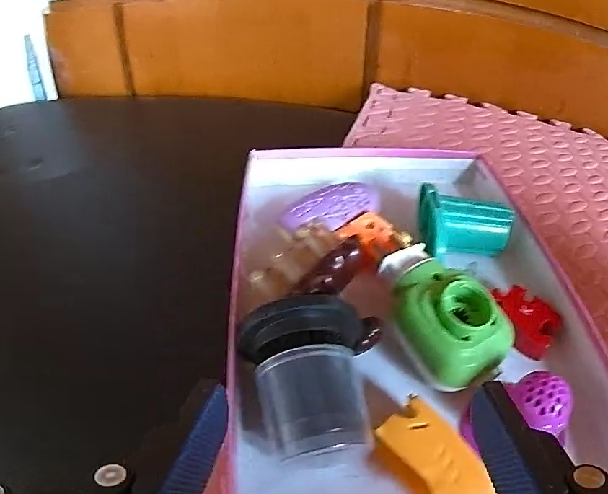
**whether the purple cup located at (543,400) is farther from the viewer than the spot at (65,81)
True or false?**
false

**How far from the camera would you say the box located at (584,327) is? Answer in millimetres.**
Looks like 206 millimetres.

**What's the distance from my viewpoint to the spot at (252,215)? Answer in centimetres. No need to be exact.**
Roughly 30 centimetres.

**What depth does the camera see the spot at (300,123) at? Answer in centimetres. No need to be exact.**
50 centimetres or so.

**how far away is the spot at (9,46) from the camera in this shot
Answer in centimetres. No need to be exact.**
It's 127 centimetres away.

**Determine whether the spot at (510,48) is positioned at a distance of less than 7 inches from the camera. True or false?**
false

